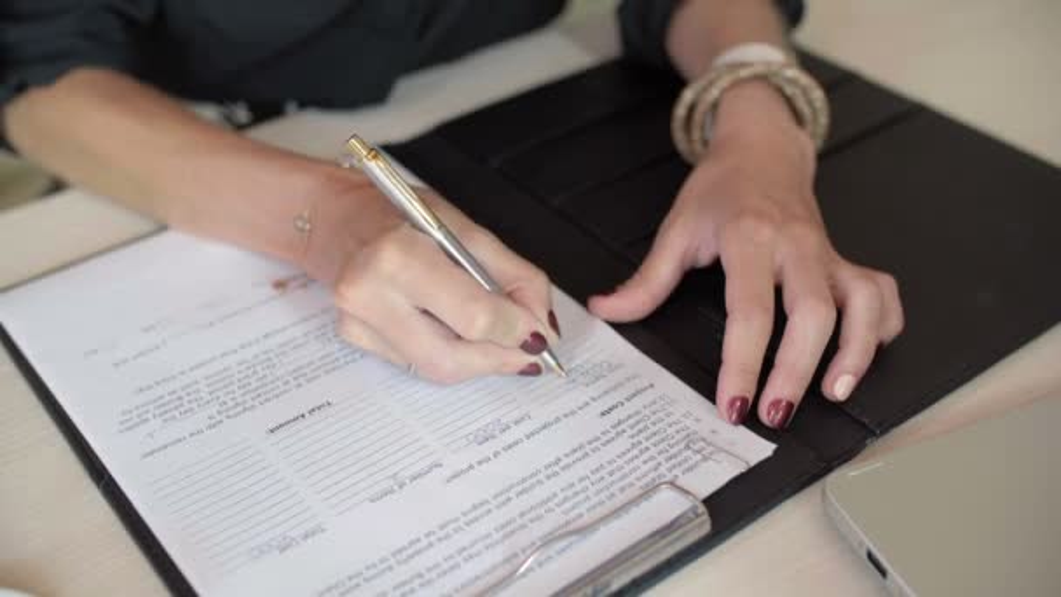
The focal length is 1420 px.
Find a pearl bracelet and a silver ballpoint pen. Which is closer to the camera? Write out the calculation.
Pearl bracelet: pixel (728, 77), depth ≈ 69.8 cm
Silver ballpoint pen: pixel (426, 220), depth ≈ 56.9 cm
Comparison: 56.9 < 69.8
Answer: silver ballpoint pen
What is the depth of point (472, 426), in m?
0.56
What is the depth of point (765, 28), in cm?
74.8
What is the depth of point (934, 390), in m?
0.57
